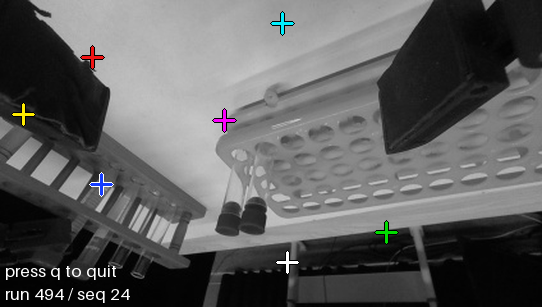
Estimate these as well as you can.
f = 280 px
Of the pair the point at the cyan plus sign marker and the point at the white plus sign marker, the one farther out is the point at the white plus sign marker.
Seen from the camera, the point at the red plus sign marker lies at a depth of 23 centimetres.
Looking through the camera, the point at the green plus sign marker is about 166 centimetres away.
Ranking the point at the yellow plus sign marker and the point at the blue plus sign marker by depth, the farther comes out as the point at the blue plus sign marker.
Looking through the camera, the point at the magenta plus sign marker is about 27 centimetres away.
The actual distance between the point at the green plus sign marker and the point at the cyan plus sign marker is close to 172 centimetres.
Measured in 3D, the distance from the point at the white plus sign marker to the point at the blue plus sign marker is 214 centimetres.
